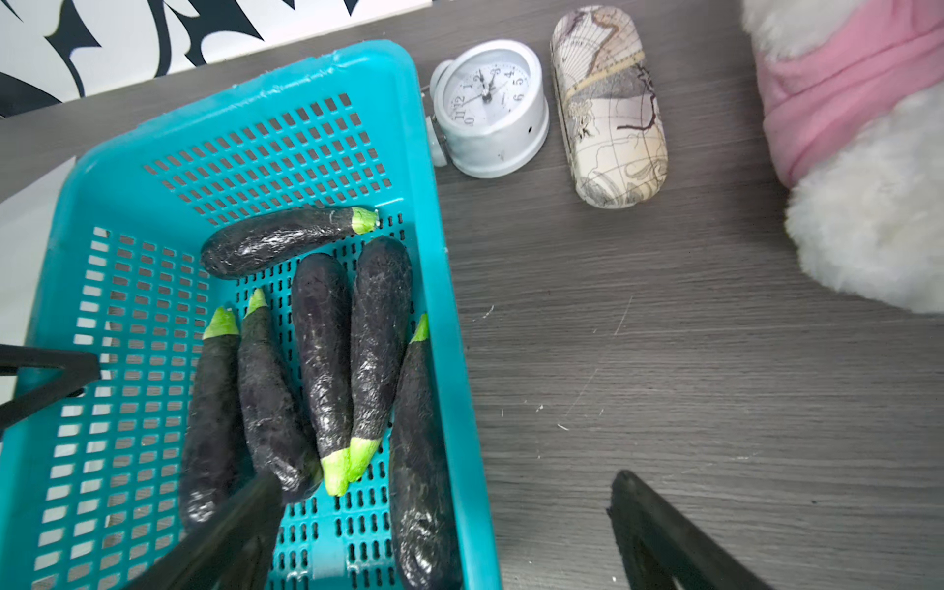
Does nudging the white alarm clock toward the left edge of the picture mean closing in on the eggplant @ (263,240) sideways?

yes

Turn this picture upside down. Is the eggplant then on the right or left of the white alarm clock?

right

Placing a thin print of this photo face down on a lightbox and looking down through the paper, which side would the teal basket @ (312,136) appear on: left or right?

right

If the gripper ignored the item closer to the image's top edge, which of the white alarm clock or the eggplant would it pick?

the eggplant

